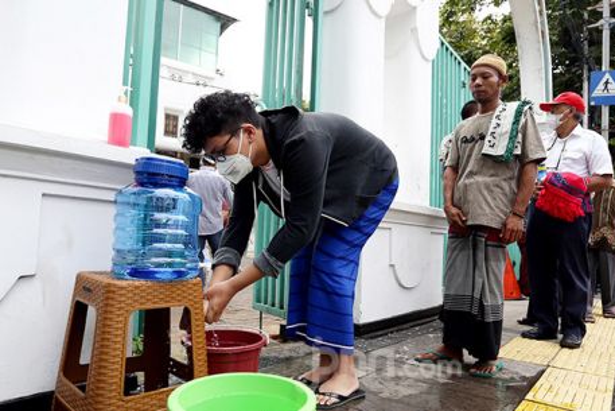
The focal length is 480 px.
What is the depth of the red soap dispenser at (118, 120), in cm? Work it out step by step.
Opposite edges: (123, 86), (118, 146)
Actual size ≈ 26.4 cm
Apparent size = √((123 - 118)² + (146 - 86)²) = 60 px
Depth = focal length × actual size / apparent size = 480 × 26.4 / 60 = 211.2 cm
